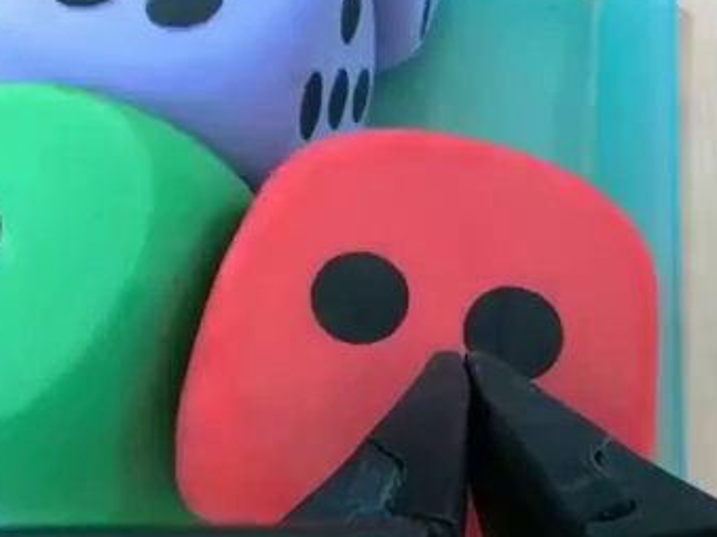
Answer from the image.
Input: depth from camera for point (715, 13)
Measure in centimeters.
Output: 25.7 cm
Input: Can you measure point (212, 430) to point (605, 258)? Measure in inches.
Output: 2.8 in
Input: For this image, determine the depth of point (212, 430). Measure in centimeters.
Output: 10.8 cm
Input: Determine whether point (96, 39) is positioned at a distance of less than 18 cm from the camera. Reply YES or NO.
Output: YES
